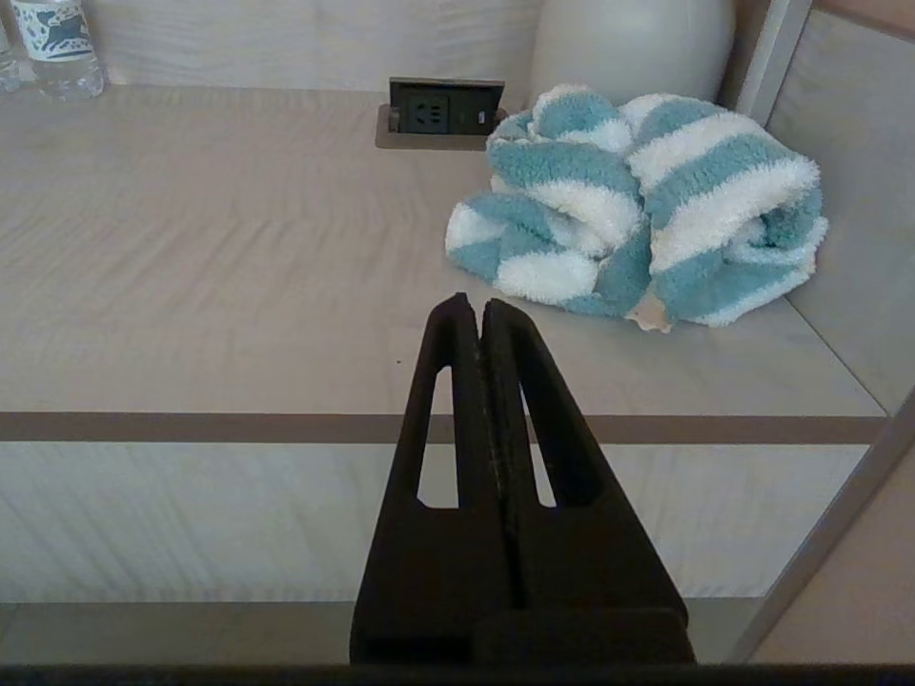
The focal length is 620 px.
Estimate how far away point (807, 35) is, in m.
0.374
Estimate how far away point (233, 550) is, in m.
0.366
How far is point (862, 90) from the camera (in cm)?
33.3
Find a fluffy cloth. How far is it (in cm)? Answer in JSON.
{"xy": [646, 220], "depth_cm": 34.9}
